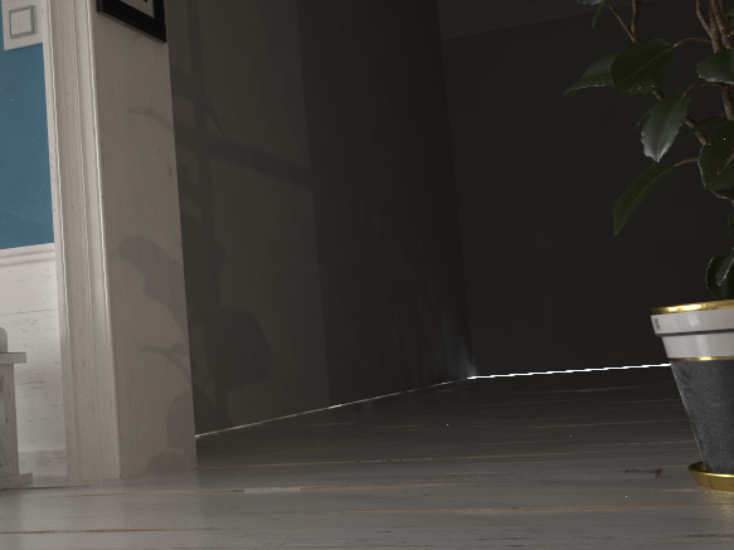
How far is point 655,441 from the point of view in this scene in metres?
2.67

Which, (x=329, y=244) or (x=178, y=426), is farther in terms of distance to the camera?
(x=329, y=244)

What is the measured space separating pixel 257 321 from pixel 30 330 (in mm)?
1938

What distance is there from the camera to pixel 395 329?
21.9 ft

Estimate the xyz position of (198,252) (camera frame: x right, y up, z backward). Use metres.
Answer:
(-0.65, 0.09, -4.22)

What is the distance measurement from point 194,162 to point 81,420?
1747 mm

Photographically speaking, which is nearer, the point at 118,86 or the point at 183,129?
the point at 118,86

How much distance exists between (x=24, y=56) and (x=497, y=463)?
1.59 meters

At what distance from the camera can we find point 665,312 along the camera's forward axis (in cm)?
185

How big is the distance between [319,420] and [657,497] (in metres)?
2.72

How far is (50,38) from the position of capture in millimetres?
2765

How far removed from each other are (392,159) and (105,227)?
440 centimetres

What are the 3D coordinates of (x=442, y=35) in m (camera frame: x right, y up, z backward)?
(0.59, 1.87, -8.74)

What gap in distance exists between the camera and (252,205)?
4.78 metres

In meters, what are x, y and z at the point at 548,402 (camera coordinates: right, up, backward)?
(0.72, -0.51, -4.59)

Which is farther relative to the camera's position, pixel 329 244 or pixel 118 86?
pixel 329 244

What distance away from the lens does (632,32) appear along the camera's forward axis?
205 centimetres

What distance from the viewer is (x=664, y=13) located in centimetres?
824

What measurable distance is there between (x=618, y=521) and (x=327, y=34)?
4750mm

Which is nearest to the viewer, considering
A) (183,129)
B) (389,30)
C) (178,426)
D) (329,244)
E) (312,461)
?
(312,461)

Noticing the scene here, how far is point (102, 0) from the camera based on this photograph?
2.79 m

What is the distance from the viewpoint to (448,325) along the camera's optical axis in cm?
796

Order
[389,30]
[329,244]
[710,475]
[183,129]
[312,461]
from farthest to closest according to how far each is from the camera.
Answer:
[389,30], [329,244], [183,129], [312,461], [710,475]
